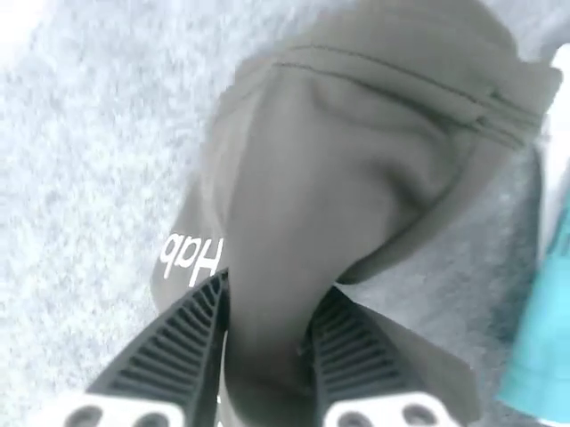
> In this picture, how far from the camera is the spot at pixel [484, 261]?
approx. 19.7cm
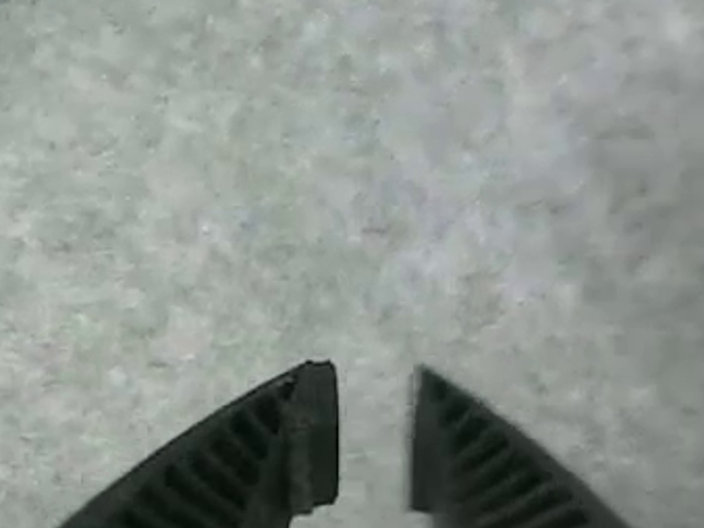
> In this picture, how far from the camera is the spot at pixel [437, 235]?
approx. 26.7cm
